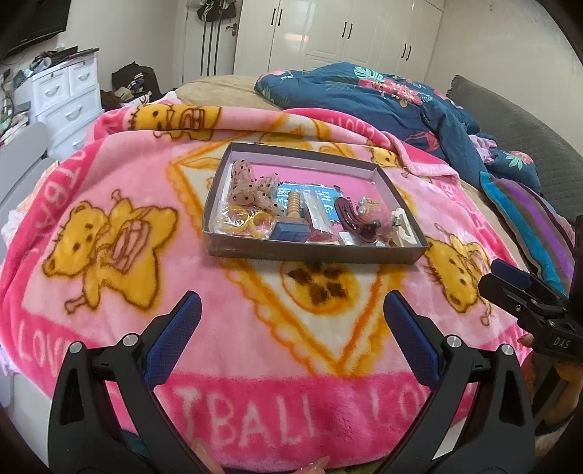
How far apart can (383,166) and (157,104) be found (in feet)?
1.83

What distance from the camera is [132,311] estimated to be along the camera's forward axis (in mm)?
169

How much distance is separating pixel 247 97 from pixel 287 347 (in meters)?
0.95

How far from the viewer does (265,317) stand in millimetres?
209

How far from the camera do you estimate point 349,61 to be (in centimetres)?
198.8

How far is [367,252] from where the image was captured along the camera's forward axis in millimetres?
262

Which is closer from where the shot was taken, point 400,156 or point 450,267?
point 450,267

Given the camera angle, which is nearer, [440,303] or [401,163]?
[440,303]

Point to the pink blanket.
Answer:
(109,298)

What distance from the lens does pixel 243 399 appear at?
0.485 ft

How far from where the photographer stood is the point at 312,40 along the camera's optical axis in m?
1.81

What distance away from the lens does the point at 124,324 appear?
6.12 inches

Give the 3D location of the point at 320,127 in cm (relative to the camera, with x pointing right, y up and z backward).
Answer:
(7.1, 25.6, -50.5)

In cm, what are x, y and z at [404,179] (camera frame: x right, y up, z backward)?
(26.9, 12.6, -47.6)

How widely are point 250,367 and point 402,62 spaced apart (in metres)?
3.16

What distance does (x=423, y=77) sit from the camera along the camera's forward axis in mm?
2027

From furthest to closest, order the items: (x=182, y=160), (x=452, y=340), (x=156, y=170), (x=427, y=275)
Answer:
1. (x=182, y=160)
2. (x=156, y=170)
3. (x=427, y=275)
4. (x=452, y=340)

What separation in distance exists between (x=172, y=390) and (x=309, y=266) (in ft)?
0.66
